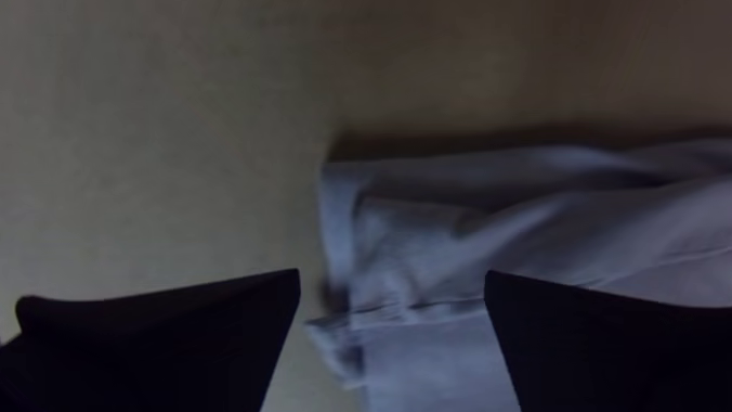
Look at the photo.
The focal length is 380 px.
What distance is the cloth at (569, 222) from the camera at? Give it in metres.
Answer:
0.148m.
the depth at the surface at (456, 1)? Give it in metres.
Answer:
0.165m.
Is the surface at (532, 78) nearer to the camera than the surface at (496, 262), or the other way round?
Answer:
The surface at (496, 262).
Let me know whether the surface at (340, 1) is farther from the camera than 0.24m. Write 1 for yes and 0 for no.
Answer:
0
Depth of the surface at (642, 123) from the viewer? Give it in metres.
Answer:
0.179m.
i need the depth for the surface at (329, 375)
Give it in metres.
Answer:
0.188m.
